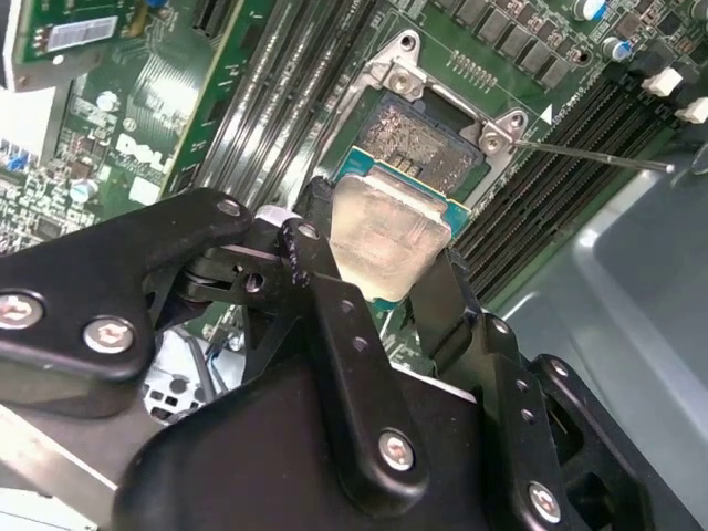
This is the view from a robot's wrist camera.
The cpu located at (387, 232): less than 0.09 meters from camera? nope
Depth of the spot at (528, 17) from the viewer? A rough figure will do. 0.16 meters
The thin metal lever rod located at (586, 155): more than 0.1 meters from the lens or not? yep
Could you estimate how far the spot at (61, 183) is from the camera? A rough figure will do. 0.20 meters
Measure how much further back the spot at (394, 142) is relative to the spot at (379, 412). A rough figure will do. 0.12 meters
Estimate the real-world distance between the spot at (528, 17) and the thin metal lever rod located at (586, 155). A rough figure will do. 0.06 meters
